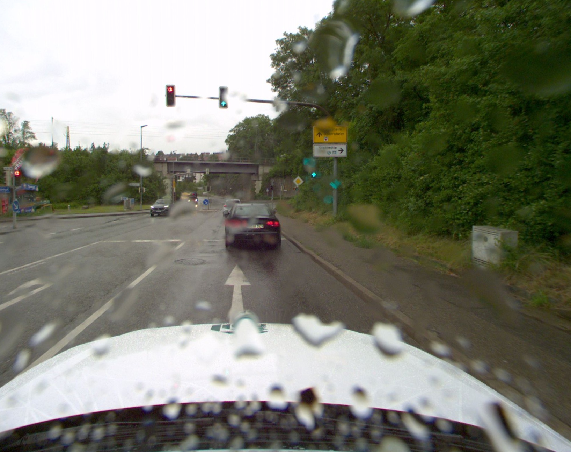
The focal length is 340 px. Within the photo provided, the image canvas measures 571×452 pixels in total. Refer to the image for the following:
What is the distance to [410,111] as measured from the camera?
15.5 meters

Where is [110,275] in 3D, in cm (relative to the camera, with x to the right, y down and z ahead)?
(-356, 99, 648)

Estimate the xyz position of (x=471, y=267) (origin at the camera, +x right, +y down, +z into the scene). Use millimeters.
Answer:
(3407, 723, 7089)

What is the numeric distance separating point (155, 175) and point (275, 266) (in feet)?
181

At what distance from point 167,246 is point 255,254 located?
10.1 feet

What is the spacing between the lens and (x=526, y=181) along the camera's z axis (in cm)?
679

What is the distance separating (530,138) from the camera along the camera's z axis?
6.89 meters

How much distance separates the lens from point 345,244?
10.9 m

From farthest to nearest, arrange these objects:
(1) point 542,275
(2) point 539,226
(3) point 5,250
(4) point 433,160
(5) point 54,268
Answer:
1. (3) point 5,250
2. (4) point 433,160
3. (5) point 54,268
4. (2) point 539,226
5. (1) point 542,275

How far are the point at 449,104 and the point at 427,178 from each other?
6.40 feet

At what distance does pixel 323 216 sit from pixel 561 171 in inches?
543

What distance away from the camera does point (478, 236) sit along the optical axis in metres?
6.99

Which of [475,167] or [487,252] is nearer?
[487,252]

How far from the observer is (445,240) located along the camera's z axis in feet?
29.2

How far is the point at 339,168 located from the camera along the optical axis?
1909 centimetres

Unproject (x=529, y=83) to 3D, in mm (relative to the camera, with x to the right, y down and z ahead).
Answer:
(4147, -2462, 6395)

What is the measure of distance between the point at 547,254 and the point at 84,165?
59.3 meters

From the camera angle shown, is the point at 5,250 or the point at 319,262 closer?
the point at 319,262

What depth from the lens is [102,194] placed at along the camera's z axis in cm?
5023

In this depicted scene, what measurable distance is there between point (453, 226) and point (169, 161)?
218ft

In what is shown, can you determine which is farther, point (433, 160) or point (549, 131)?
point (433, 160)

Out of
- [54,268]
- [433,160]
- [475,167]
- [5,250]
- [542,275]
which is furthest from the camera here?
[5,250]

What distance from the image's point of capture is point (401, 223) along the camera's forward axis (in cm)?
1161
